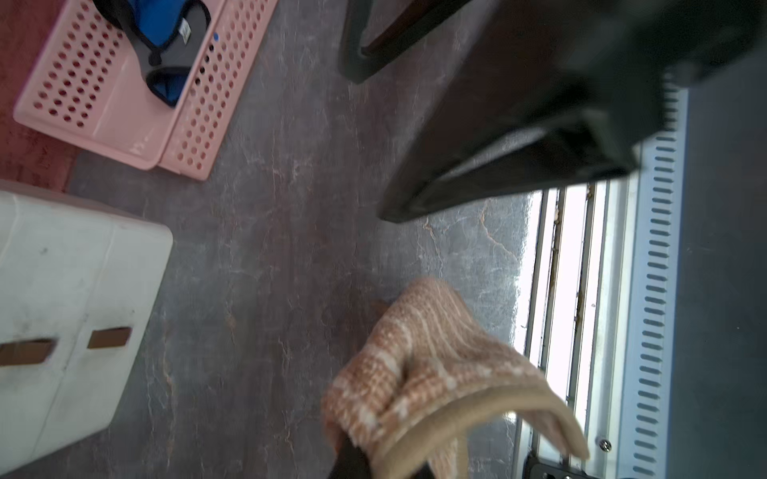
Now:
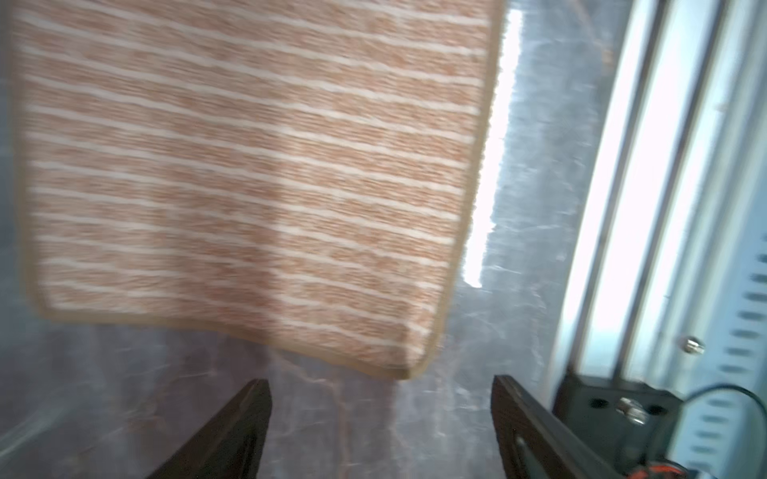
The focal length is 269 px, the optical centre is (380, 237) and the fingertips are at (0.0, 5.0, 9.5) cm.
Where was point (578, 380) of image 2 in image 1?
[537, 459]
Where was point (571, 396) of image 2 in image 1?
[530, 468]
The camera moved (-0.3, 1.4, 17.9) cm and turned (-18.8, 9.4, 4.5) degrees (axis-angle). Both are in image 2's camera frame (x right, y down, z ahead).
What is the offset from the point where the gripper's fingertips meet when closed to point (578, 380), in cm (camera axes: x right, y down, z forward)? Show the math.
Match in image 1: (537, 459)
Lens distortion: small
Without the rotation = (537, 459) rotated by (18.8, -9.4, -4.5) degrees = (472, 321)
Disparity in x = 472 - 578 = -106 px
Pixels from centre = 472 - 380 = 92 px
Depth = (focal length × move right - pixels from centre × move ahead) / disparity = (269 × (-0.3) - 92 × 17.9) / (-106) = (-80.7 - 1646.8) / (-106) = -1727.5 / (-106) = 16.3 cm
Right of the camera ≈ 12.0 cm
Down from the camera ≈ 8.2 cm
Offset = (right, down, depth) - fingertips = (12.0, 8.2, 16.3) - (0.0, 5.0, 9.5) = (12.0, 3.2, 6.8) cm
Is that point where the fingertips would close? no
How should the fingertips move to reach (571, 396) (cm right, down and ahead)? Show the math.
Match in image 1: (530, 468)
Lens distortion: small
Without the rotation = (530, 468) rotated by (18.8, -9.4, -4.5) degrees = (467, 328)
Disparity in x = 467 - 571 = -104 px
Pixels from centre = 467 - 380 = 87 px
Depth = (focal length × move right - pixels from centre × move ahead) / disparity = (269 × (-0.3) - 87 × 17.9) / (-104) = (-80.7 - 1557.3) / (-104) = -1638 / (-104) = 15.8 cm
Right of the camera ≈ 11.3 cm
Down from the camera ≈ 8.8 cm
Offset = (right, down, depth) - fingertips = (11.3, 8.8, 15.8) - (0.0, 5.0, 9.5) = (11.3, 3.8, 6.3) cm
Is that point where the fingertips would close? no
